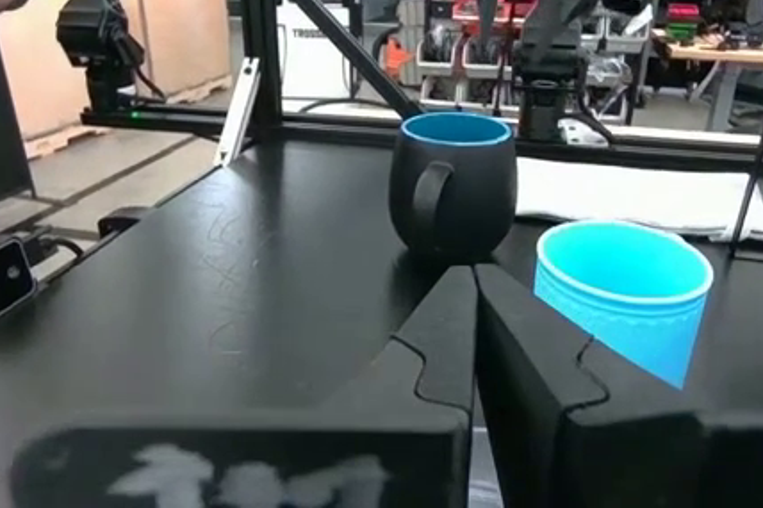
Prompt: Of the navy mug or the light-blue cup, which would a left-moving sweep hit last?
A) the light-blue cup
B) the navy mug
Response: B)

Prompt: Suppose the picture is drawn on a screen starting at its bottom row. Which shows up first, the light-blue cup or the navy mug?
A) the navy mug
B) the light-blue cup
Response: B)

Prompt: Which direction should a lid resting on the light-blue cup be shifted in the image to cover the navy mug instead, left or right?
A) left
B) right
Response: A)

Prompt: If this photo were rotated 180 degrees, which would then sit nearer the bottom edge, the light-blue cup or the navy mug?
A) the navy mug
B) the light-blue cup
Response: A)

